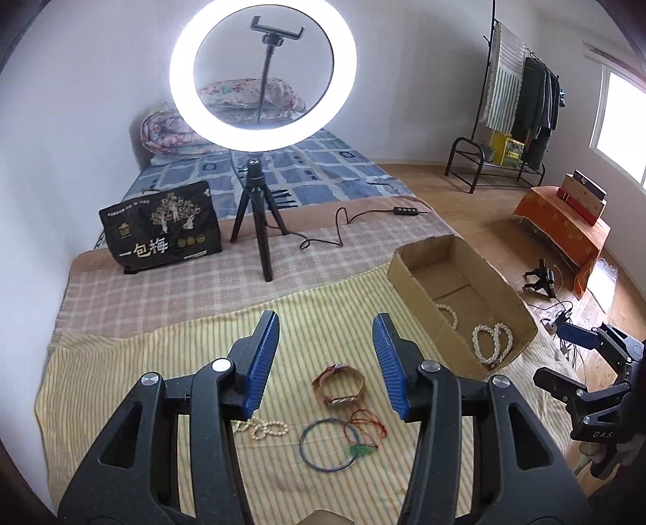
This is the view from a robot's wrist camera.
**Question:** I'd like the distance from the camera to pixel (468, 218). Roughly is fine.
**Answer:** roughly 132 centimeters

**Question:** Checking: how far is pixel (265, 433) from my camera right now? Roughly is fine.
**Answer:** roughly 23 centimeters

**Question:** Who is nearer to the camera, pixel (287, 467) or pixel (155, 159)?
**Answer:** pixel (287, 467)

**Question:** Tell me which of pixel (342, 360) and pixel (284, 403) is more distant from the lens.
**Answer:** pixel (342, 360)

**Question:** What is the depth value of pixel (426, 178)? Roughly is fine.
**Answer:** roughly 173 centimeters

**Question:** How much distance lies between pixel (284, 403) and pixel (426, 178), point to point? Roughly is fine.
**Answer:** roughly 185 centimeters

